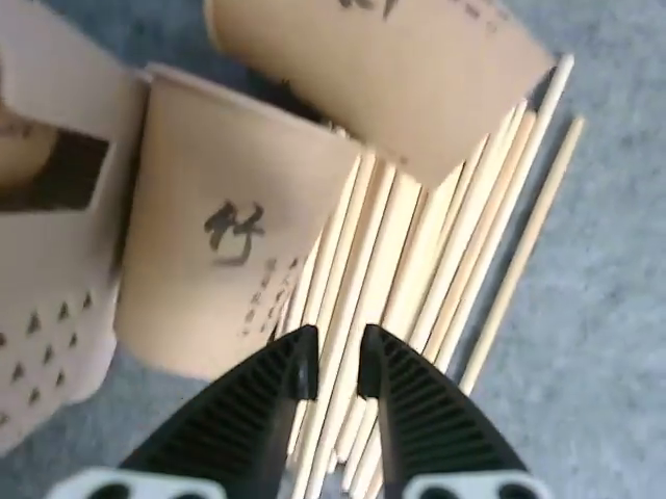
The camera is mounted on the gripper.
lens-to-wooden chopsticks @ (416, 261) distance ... 0.202 metres
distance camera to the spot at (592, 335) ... 0.208 metres
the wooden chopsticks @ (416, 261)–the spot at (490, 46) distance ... 0.098 metres
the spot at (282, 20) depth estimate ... 0.127 metres
